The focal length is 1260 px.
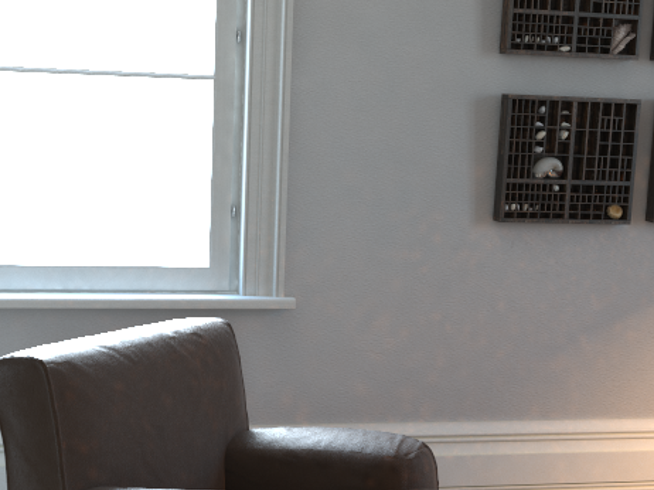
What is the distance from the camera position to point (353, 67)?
13.1ft

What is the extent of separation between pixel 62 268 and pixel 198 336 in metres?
0.87

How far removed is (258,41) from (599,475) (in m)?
1.86

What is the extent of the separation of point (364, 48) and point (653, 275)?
1275mm

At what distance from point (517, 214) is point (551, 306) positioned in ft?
1.11

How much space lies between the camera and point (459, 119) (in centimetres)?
411

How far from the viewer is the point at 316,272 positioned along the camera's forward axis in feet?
13.2

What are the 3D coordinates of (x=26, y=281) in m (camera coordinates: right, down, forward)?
(-0.93, 0.11, 3.83)

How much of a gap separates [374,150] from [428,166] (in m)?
0.19

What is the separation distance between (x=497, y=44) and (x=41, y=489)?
2.22 meters

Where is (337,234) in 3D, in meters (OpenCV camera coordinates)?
(0.03, -0.03, 4.04)

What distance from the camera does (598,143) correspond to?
4.17 meters

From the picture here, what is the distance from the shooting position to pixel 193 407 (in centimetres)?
305

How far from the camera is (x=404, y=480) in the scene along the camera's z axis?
299 centimetres

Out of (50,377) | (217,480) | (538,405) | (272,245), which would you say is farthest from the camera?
(538,405)

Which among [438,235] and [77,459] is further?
[438,235]

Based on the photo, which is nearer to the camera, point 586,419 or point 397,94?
point 397,94

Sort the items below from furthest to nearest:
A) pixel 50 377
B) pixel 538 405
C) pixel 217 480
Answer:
pixel 538 405 → pixel 217 480 → pixel 50 377

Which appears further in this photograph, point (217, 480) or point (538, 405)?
point (538, 405)

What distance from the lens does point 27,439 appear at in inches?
105

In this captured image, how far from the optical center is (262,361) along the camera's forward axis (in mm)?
4012

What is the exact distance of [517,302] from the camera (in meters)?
4.22

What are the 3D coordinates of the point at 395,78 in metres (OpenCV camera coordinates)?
(0.22, -0.53, 4.05)
